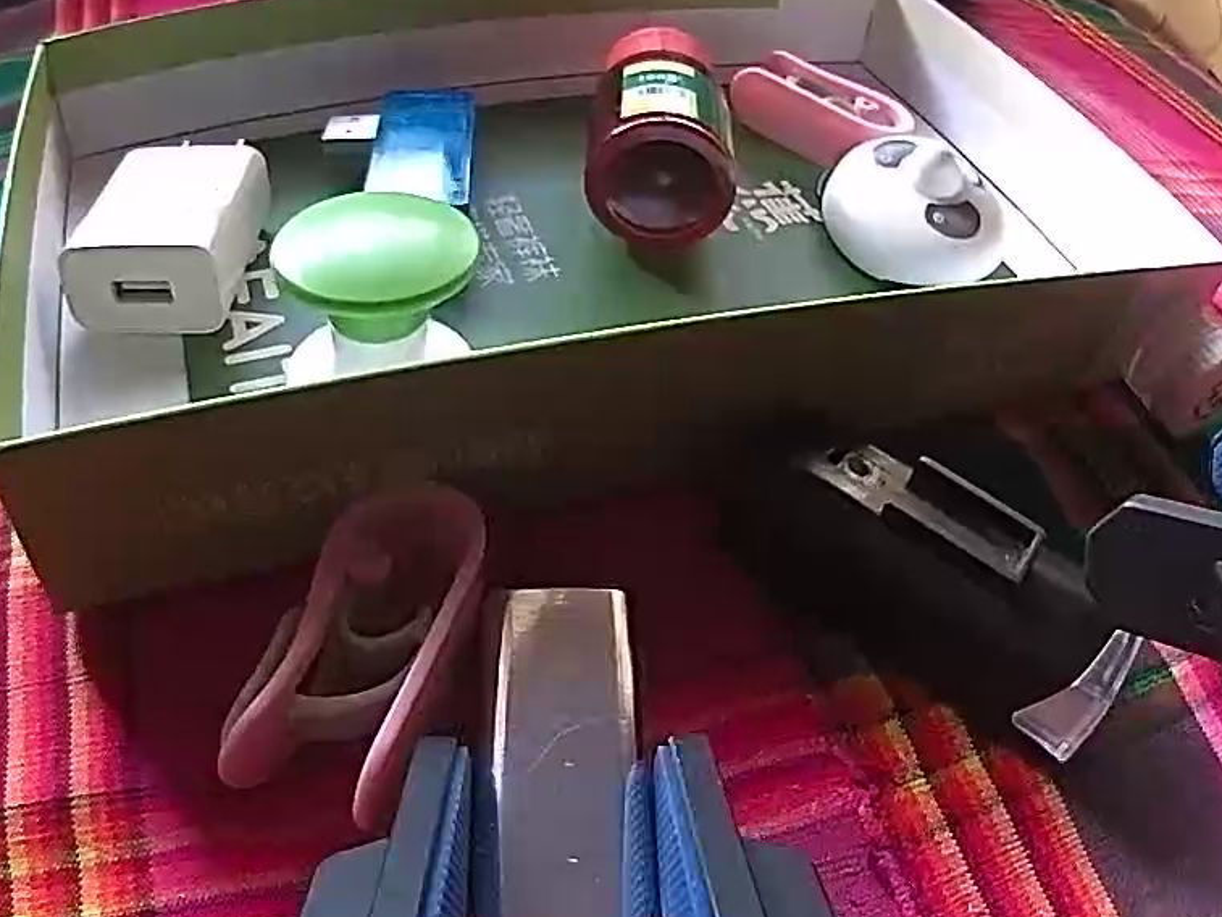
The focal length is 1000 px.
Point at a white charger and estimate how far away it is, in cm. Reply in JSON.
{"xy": [157, 239], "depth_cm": 16.5}
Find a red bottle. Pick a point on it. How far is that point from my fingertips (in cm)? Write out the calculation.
Where the fingertips would meet: pixel (550, 771), depth ≈ 13.1 cm
Red bottle: pixel (659, 144), depth ≈ 19.1 cm
Forward = object depth − fingertip depth = 19.1 − 13.1 = 6.0 cm
Right of the fingertips ≈ 2.2 cm
Down from the fingertips ≈ -10.9 cm
Distance = √(forward² + right² + down²) = √(6.0² + 2.2² + (-10.9)²) = 12.6 cm
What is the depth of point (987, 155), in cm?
24.7
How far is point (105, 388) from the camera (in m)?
0.169
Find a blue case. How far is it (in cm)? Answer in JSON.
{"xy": [423, 144], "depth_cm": 20.1}
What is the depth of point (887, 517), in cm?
14.1
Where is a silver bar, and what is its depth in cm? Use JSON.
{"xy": [554, 754], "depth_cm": 12.0}
